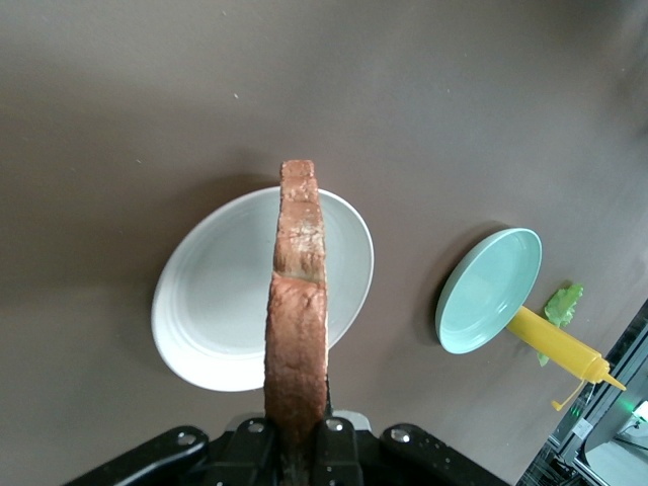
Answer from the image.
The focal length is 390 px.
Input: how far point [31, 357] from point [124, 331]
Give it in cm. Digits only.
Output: 5.9
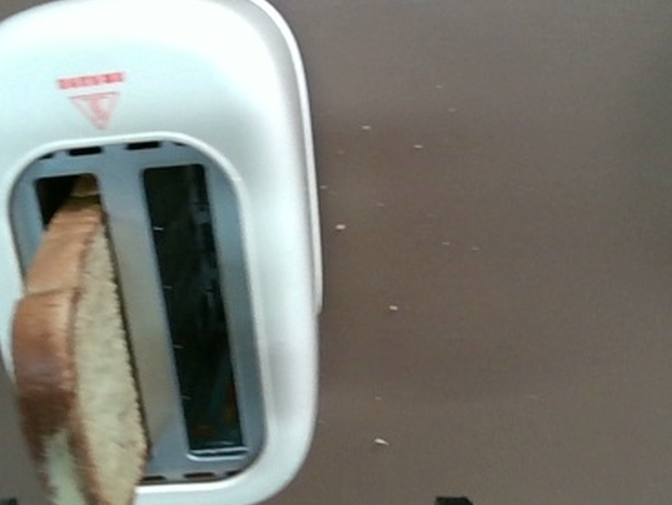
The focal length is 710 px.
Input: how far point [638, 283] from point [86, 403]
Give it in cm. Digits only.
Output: 35.9
